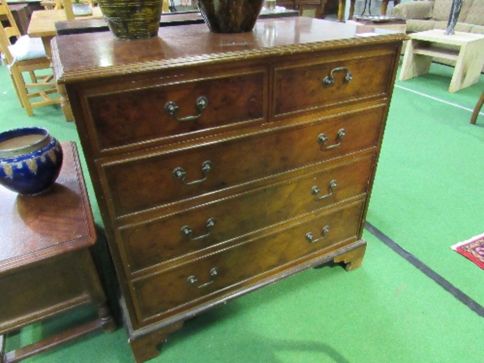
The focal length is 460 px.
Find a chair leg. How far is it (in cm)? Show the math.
Location: (22, 89)
Edge pixels: (13, 66), (31, 115)
Size in pixels = √((31 − 13)² + (115 − 66)²) = 52 px
Actual size ≈ 32.1 cm
Depth = focal length × actual size ÷ size in pixels = 460 × 32.1 ÷ 52 = 284.0 cm
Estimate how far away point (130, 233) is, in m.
1.244
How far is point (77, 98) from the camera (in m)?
1.076
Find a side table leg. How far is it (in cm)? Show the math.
Location: (95, 289)
Edge pixels: (81, 250), (111, 332)
Size in pixels = √((111 − 81)² + (332 − 250)²) = 87 px
Actual size ≈ 26.1 cm
Depth = focal length × actual size ÷ size in pixels = 460 × 26.1 ÷ 87 = 138.0 cm
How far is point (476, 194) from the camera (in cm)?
201.3
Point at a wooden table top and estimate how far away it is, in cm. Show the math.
Location: (204, 48)
Edge pixels: (54, 60), (405, 36)
Size in pixels = √((405 − 54)² + (60 − 36)²) = 352 px
Actual size ≈ 92.3 cm
Depth = focal length × actual size ÷ size in pixels = 460 × 92.3 ÷ 352 = 120.6 cm
